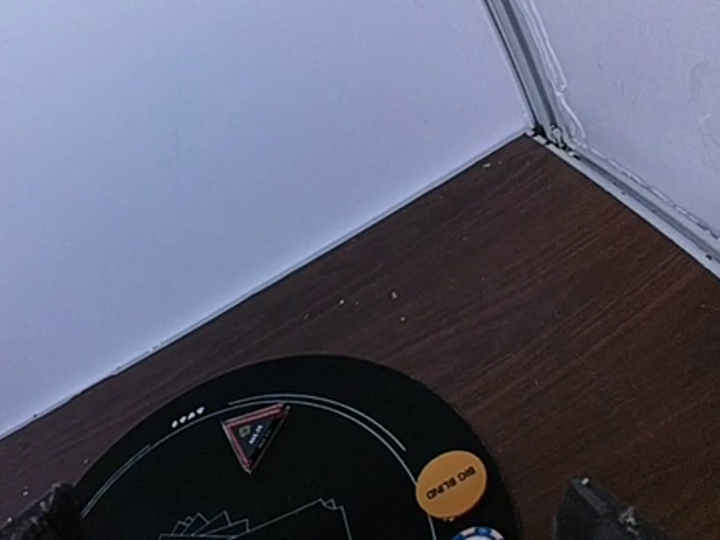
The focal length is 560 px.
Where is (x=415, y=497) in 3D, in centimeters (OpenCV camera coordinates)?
(3.8, 15.2, 35.3)

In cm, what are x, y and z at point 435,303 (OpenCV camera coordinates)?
(6.6, 2.9, 48.8)

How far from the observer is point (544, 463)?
0.330m

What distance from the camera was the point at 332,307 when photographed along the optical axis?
553mm

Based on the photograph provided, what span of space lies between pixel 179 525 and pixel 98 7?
492 millimetres

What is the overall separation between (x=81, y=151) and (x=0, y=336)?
0.970 feet

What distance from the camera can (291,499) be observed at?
398 mm

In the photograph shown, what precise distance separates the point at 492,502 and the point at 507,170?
36.1cm

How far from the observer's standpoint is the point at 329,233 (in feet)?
2.143

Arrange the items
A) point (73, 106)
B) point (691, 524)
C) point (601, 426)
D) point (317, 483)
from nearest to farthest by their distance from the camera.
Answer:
1. point (691, 524)
2. point (601, 426)
3. point (317, 483)
4. point (73, 106)

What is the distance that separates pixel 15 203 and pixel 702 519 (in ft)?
2.257

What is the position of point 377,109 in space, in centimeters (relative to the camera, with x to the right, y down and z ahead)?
(2.0, -17.2, 58.9)

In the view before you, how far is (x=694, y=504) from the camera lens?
0.848 ft

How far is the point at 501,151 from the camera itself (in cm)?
60.5

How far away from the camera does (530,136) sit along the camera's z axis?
0.608m

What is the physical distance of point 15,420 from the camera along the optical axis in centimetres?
71.0

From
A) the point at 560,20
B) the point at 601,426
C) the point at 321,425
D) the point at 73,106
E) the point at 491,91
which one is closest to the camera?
the point at 601,426

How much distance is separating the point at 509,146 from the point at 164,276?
42.8 cm

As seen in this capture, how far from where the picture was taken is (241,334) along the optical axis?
598 mm

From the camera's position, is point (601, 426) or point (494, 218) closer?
point (601, 426)

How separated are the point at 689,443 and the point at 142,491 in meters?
0.453

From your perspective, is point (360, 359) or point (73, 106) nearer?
point (360, 359)

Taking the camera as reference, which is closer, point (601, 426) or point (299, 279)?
point (601, 426)
